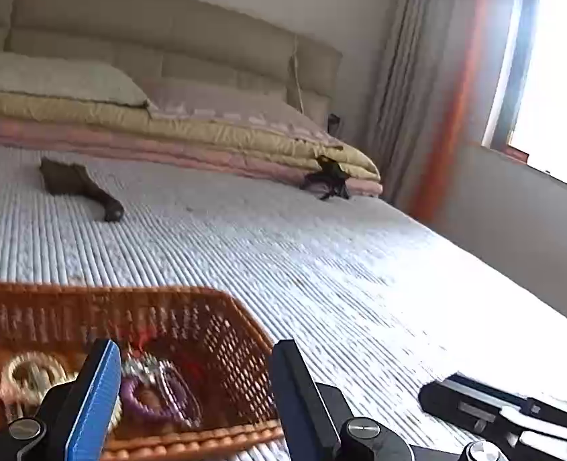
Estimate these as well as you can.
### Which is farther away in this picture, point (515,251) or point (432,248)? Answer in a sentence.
My answer is point (515,251).

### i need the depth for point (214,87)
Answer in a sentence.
Point (214,87) sits about 1415mm away.

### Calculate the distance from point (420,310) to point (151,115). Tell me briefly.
approx 897mm

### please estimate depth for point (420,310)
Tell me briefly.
722mm from the camera.

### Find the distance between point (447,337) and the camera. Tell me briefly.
Roughly 647mm from the viewpoint.

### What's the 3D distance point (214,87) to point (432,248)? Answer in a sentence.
I'd say 919mm.

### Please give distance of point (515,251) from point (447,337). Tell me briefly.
~1379mm

